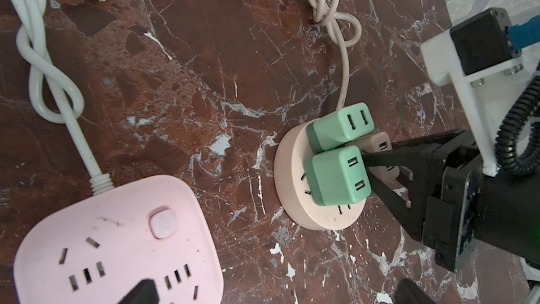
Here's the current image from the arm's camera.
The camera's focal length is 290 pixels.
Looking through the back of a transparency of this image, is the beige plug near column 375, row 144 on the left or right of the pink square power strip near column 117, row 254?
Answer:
left
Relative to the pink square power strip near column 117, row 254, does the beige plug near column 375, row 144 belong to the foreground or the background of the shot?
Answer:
the background
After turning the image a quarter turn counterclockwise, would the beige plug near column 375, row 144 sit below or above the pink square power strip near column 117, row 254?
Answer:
above
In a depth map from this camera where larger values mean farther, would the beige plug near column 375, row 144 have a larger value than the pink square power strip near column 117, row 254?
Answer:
yes
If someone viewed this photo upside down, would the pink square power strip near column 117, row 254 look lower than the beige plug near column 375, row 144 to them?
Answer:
no
